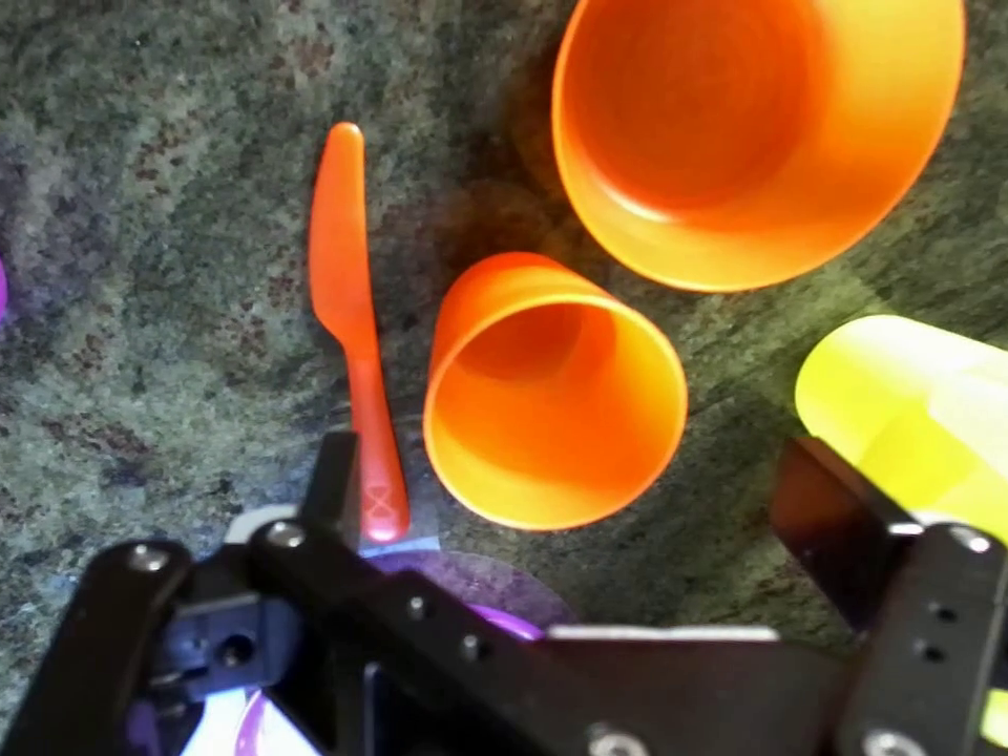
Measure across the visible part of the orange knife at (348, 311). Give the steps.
Physical span ≈ 16.8 cm
Edge pixels: (327, 138), (377, 544)
Span in the image = sqrt((377 - 327)^2 + (544 - 138)^2) = 409 px
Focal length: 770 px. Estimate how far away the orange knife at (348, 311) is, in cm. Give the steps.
Distance from the camera = focal length * physical span / span in the image = 770 * 16.8 / 409 = 31.6 cm
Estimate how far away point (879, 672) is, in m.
0.079
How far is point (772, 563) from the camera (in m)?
0.359
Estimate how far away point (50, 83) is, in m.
0.256
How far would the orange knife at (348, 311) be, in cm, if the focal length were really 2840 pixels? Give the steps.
Distance from the camera = focal length * physical span / span in the image = 2840 * 16.8 / 409 = 116.7 cm
